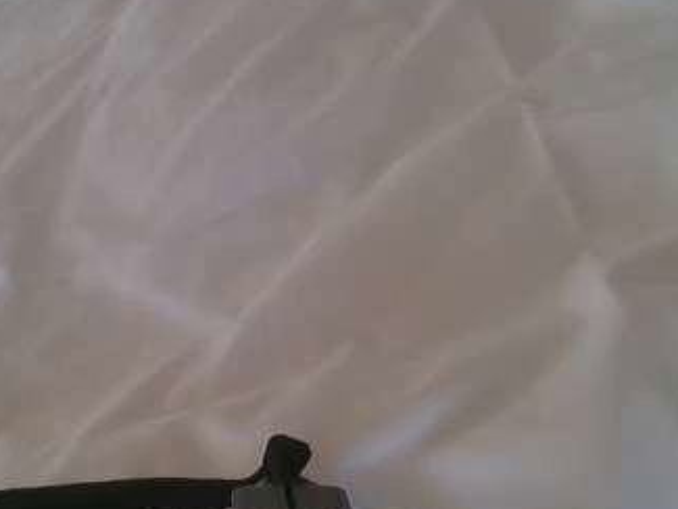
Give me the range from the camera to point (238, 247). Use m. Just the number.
0.359
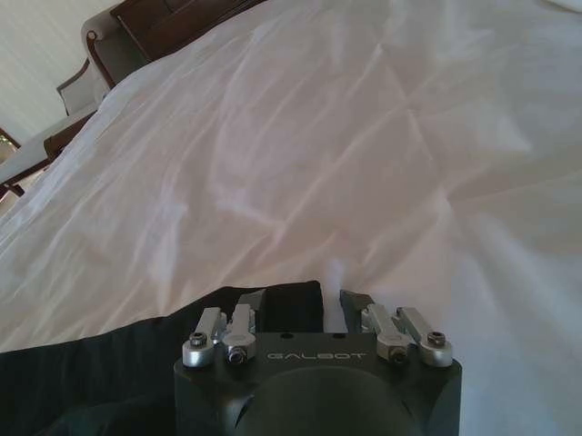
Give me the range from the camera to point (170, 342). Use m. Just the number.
0.255
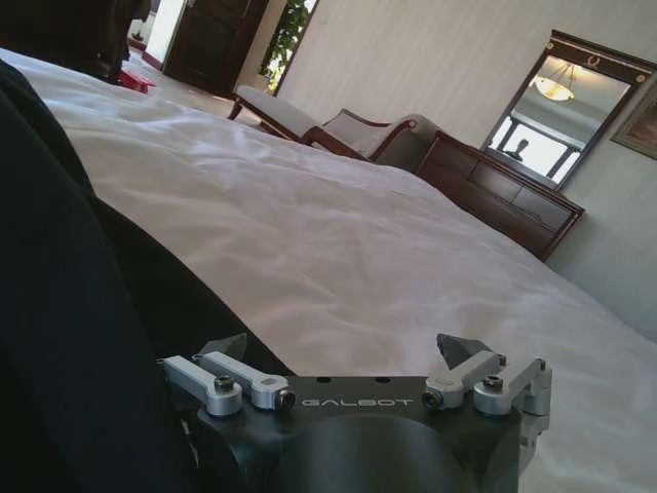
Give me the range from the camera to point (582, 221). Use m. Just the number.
2.915
